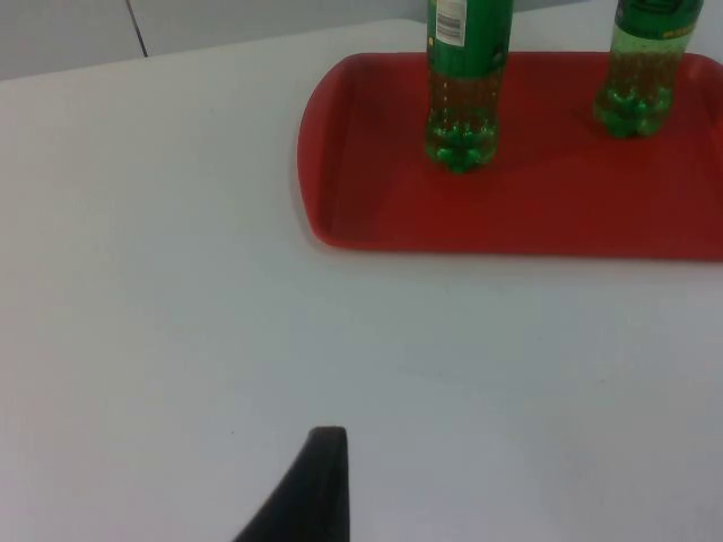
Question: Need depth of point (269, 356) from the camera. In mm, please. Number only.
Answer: 472

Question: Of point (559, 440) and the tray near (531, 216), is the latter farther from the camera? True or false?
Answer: true

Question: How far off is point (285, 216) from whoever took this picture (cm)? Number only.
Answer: 55.8

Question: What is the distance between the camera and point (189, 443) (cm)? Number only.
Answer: 43.4

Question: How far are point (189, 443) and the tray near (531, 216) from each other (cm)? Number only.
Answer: 30.3

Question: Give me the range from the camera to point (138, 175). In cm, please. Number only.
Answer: 59.8

